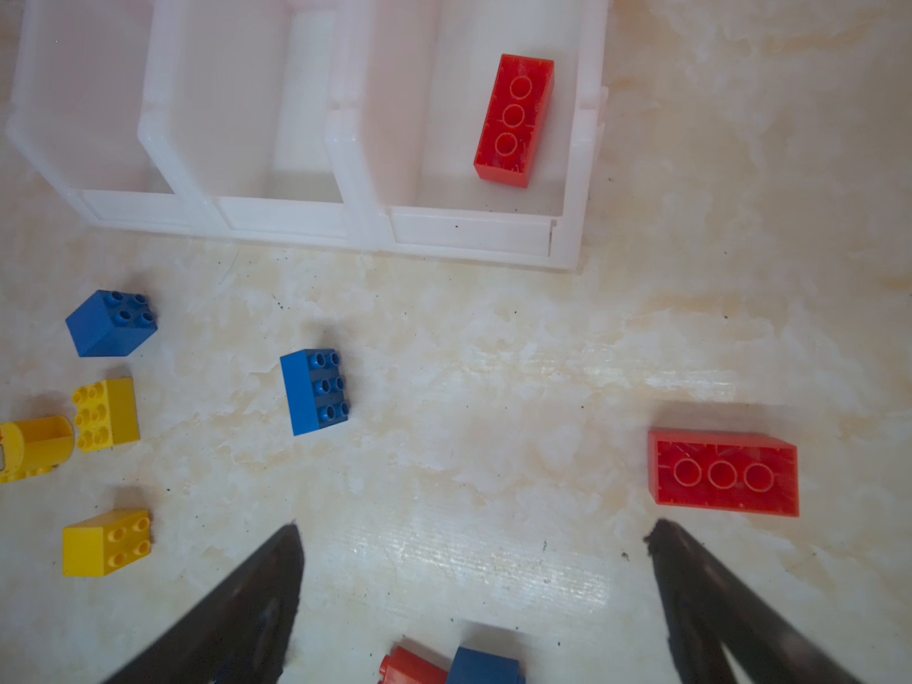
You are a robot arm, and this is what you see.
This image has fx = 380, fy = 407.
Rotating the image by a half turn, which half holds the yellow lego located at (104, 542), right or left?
right
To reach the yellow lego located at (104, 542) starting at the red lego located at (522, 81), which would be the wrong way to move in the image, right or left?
right
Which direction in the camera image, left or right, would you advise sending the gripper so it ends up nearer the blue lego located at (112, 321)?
left
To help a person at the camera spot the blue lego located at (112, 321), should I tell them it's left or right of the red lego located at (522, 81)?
left
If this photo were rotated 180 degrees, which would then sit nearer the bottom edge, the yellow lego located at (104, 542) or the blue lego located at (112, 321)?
the blue lego
